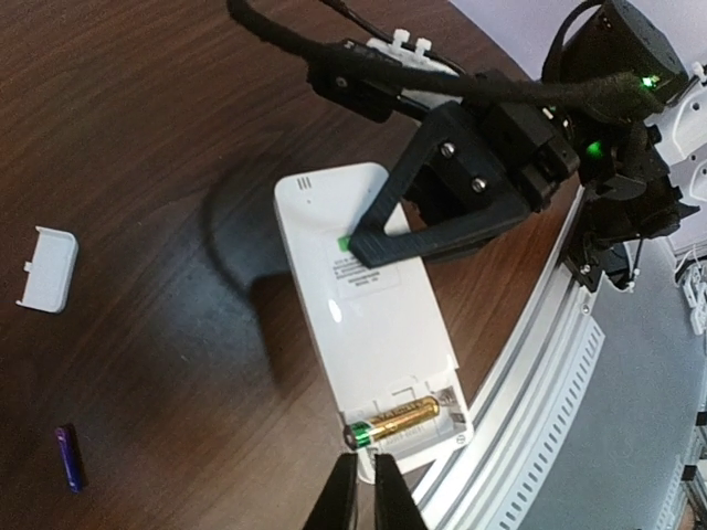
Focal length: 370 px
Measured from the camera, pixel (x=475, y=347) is 12 in away.
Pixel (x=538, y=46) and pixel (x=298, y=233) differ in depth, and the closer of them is pixel (x=298, y=233).
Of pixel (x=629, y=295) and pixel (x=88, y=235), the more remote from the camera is pixel (x=629, y=295).
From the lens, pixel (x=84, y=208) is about 8 in away.
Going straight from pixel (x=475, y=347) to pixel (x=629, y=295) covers 12 in.
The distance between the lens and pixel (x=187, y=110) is 10 in.
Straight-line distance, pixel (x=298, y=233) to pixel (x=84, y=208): 7 in.
